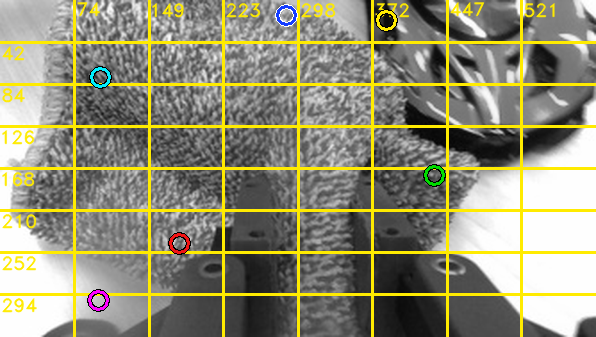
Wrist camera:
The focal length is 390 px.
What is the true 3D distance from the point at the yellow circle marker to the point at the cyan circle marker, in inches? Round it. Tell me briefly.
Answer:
About 4in.
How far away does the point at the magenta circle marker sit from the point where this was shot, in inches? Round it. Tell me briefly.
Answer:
About 4in.
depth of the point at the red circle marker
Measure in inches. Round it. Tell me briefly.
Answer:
It's about 4in away.
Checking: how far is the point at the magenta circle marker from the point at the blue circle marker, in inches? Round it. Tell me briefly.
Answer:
4in or so.
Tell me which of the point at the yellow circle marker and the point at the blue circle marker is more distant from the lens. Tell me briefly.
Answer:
It would be the point at the yellow circle marker.
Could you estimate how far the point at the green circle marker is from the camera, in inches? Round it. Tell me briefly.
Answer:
Close to 4in.
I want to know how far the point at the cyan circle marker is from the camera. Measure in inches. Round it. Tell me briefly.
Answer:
I'd say 4in.
